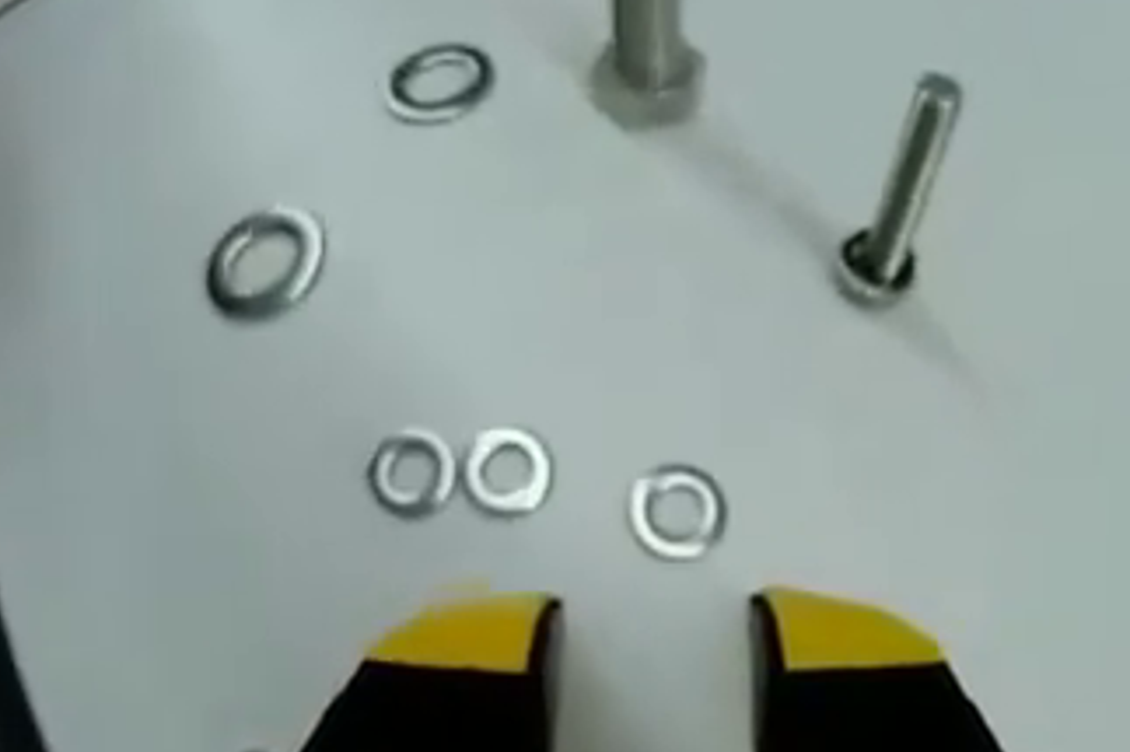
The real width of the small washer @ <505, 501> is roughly 19 millimeters.
